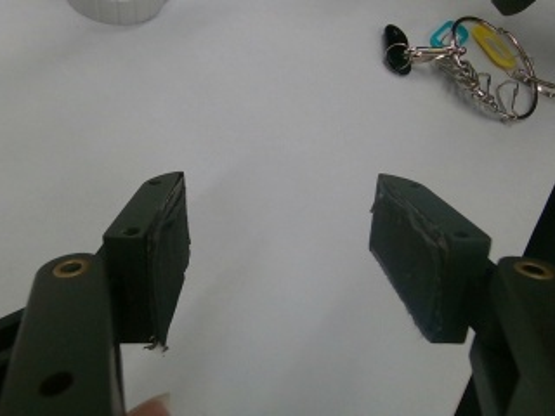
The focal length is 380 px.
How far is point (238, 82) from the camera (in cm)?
22.4
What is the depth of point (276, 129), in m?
0.216
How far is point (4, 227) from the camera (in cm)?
15.8
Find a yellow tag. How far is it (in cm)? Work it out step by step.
Position in the image: (488, 39)
Opposite edges: (474, 28), (514, 67)
Apparent size = sqrt((514 - 474)**2 + (67 - 28)**2) = 56 px
Real size ~ 4.6 cm
Distance = focal length * real size / apparent size = 380 * 4.6 / 56 = 31.2 cm
